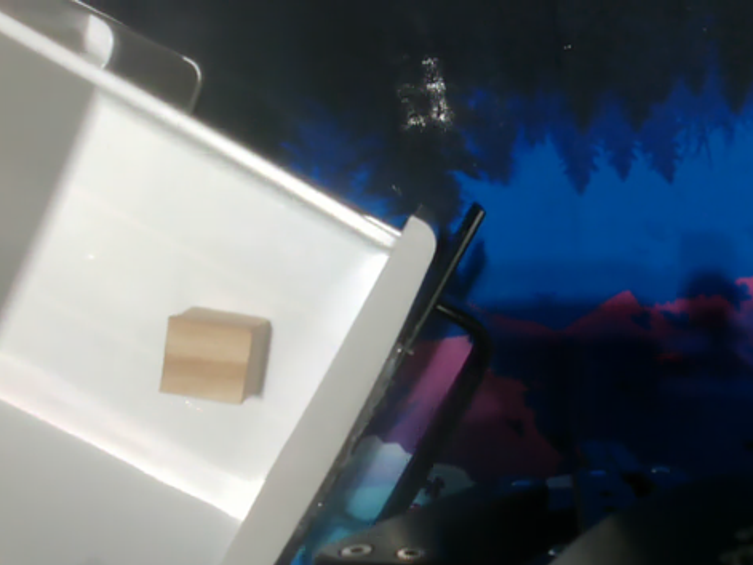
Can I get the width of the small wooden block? 39 mm
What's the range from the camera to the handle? 407 mm
